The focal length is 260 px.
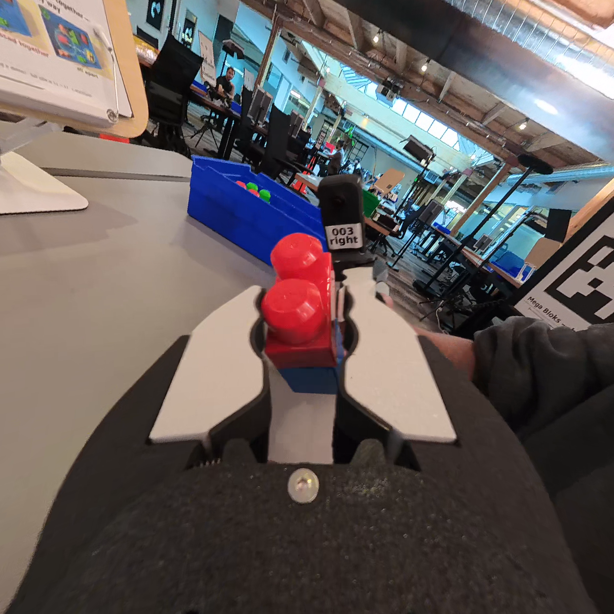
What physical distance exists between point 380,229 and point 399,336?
5.711 ft

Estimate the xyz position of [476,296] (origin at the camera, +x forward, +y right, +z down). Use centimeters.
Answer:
(330.3, 217.1, -12.9)

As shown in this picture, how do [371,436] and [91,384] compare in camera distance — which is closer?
[371,436]

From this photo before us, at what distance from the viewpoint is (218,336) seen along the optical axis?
9.2cm

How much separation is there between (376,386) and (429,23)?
4636 millimetres

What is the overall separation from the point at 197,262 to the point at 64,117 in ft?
0.641

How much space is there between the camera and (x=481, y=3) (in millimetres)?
2493

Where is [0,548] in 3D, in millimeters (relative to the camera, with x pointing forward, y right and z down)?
(123, -146, 115)

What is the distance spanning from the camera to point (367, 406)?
0.223 ft

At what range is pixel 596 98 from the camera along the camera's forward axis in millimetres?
2867

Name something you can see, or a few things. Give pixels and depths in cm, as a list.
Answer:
- blue bin (239, 219): 46.4 cm
- blue block (312, 378): 14.0 cm
- stand (66, 59): 25.9 cm
- grey table (99, 298): 25.6 cm
- red block (296, 312): 10.6 cm

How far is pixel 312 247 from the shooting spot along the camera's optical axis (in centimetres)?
12.4

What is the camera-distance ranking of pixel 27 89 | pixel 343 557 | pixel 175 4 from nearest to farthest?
pixel 343 557
pixel 27 89
pixel 175 4

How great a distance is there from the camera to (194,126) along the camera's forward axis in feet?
15.459

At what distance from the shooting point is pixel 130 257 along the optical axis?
324 mm

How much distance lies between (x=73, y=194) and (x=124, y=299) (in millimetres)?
221

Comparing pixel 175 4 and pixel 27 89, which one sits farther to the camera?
pixel 175 4

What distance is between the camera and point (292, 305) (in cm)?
10.7
